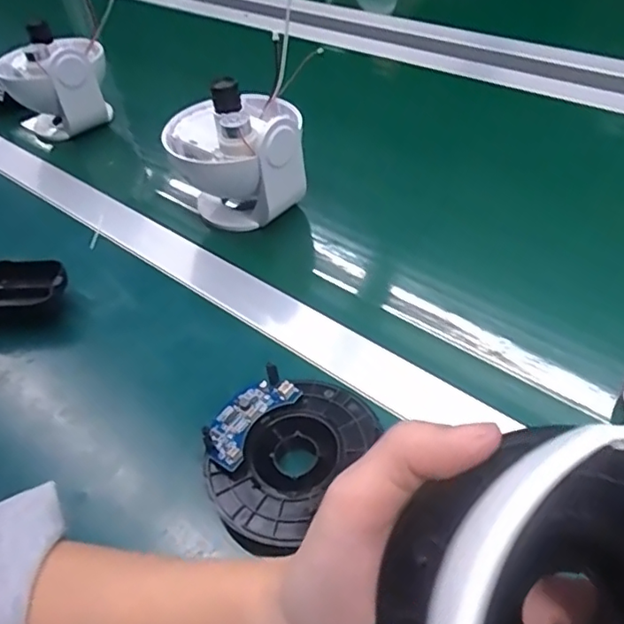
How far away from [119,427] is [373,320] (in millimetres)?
324

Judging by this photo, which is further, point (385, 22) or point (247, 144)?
point (385, 22)

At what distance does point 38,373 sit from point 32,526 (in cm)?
20.2

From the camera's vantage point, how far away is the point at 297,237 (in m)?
0.557

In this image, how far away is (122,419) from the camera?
381 millimetres

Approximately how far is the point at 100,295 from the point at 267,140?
0.180 m

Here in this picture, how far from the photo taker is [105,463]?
1.174 ft

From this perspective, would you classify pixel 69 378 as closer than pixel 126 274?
Yes

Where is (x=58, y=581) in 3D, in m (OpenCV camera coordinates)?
(-0.096, 0.102, 0.220)

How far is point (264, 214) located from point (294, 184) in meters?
0.037

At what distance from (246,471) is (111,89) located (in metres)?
0.512

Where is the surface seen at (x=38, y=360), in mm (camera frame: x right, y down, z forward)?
(-203, 36, 431)

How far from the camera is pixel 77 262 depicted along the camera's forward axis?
48.4cm

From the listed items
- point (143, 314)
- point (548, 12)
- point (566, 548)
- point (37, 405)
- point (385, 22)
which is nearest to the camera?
point (566, 548)

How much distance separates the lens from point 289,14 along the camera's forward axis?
48.9cm

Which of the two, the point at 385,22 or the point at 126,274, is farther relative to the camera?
the point at 385,22

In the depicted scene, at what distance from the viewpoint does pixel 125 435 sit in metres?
0.373

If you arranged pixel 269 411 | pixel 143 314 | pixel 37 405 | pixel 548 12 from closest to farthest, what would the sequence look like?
1. pixel 269 411
2. pixel 37 405
3. pixel 143 314
4. pixel 548 12

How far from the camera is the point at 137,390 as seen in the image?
39.6 centimetres

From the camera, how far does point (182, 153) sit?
1.576 ft

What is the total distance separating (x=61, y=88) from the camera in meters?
0.595

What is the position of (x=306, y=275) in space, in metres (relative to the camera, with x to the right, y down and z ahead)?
(-0.005, -0.037, 0.585)

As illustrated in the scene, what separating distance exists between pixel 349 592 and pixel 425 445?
4.8cm
